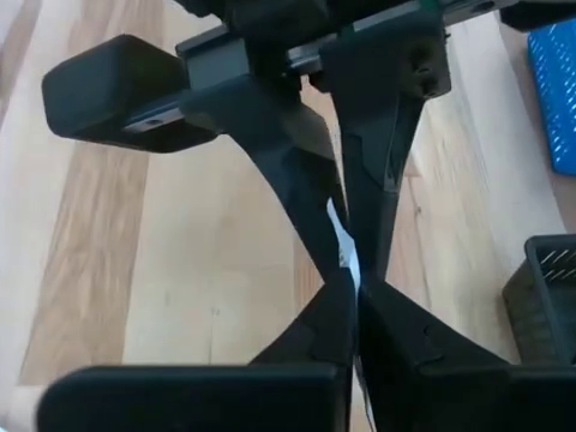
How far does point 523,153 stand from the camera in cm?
25.7

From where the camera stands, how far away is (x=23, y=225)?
227 millimetres

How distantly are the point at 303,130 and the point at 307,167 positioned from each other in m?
0.02

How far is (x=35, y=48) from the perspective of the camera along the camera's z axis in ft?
0.91

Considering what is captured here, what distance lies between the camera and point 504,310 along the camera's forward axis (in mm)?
214

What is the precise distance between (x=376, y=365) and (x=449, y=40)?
29.7cm

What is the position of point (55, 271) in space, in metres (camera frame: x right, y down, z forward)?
(-0.124, 0.030, 0.217)

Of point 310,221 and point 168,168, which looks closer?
point 310,221

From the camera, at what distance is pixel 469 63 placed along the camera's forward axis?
289 millimetres

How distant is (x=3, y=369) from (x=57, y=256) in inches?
2.29

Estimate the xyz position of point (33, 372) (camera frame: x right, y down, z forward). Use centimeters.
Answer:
(-12.3, 7.6, 19.7)

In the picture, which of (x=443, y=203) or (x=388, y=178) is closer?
(x=388, y=178)

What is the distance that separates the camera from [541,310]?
0.17 meters

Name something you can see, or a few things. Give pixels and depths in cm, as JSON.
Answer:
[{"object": "small white packet", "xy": [345, 255], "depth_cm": 11.9}]

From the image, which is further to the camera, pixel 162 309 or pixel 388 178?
pixel 162 309

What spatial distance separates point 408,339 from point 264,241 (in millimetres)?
165

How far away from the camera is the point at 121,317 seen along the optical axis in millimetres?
208

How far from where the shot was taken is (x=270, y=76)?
0.416ft
